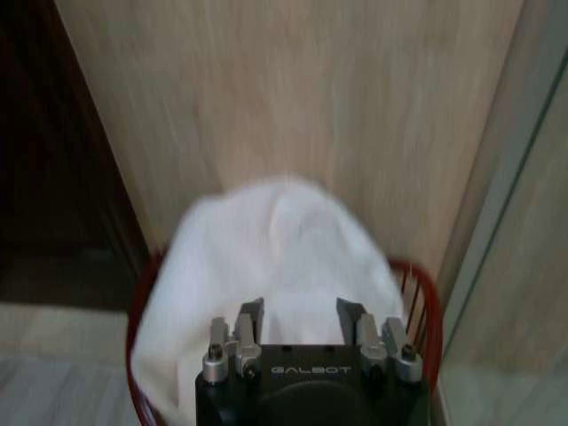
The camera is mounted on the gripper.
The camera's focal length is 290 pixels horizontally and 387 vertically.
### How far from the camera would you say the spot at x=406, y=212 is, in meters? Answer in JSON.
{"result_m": 0.381}

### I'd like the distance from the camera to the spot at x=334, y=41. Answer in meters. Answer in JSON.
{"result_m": 0.291}

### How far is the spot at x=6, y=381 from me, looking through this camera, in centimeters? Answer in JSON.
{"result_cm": 72.9}

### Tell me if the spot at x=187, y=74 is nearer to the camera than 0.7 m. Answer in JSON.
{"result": true}

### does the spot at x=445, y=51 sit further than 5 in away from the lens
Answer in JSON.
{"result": true}

